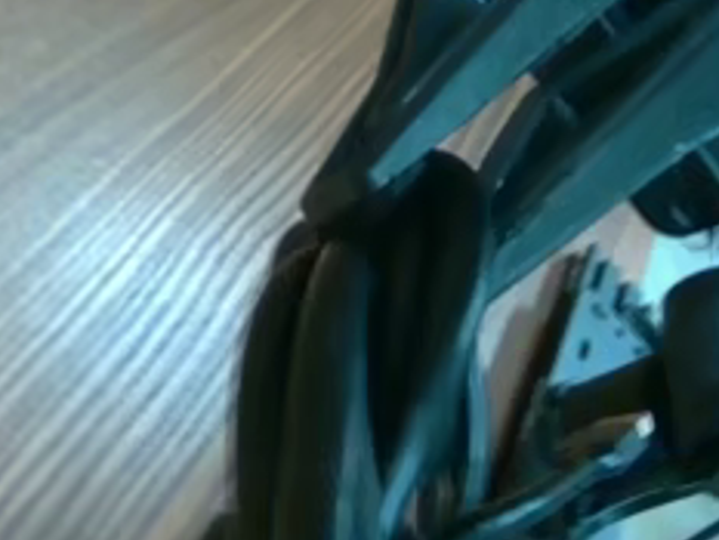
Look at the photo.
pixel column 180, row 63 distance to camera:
478 mm.
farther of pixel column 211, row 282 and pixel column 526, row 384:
Pixel column 526, row 384.
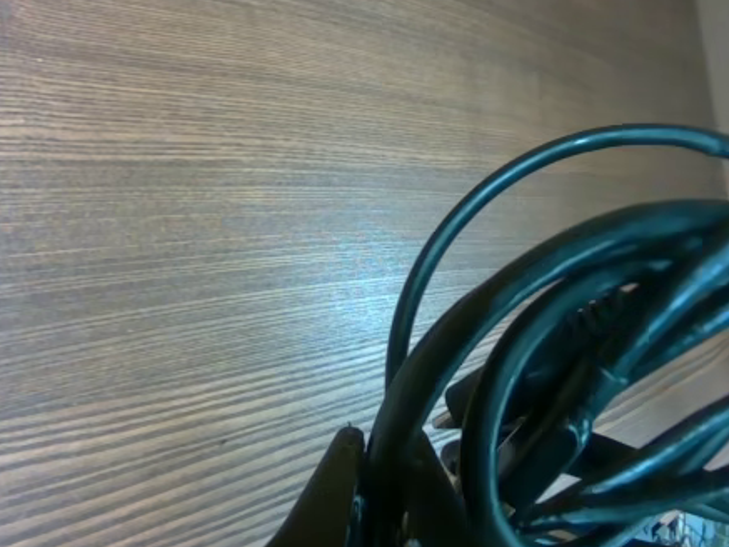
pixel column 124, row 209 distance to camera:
287 mm.
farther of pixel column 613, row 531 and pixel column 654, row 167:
Pixel column 654, row 167.
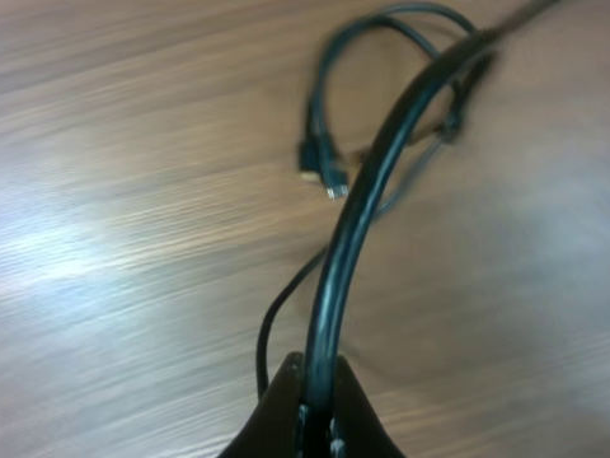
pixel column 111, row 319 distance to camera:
271 mm.
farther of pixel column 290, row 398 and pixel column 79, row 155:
Pixel column 79, row 155.
